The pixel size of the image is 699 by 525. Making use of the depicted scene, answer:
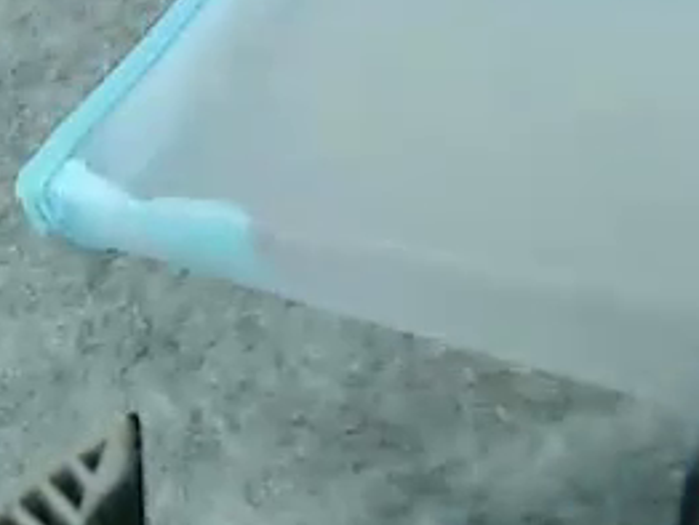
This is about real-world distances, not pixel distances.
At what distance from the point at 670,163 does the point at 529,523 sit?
0.221 ft

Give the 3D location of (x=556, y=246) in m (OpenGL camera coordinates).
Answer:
(0.034, 0.003, -0.199)

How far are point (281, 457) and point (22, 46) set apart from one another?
0.482 feet

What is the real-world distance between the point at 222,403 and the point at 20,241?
72 mm

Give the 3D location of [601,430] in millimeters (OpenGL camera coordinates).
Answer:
(45, -30, -218)

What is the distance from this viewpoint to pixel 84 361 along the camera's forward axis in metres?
0.256

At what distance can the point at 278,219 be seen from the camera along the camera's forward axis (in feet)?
0.751

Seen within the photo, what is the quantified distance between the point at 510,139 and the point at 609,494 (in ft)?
0.213

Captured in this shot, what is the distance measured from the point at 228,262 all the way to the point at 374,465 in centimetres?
5.1

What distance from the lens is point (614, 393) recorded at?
20.6cm

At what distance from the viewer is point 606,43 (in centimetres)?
22.2

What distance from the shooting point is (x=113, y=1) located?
12.56 inches

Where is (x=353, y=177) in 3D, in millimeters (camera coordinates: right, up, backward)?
(1, 16, -219)

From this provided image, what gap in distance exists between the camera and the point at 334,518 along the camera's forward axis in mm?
225

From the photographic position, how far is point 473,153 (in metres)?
0.212

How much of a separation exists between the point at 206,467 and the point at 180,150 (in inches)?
2.52

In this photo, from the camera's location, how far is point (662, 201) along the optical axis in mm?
201

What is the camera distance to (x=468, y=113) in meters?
0.219
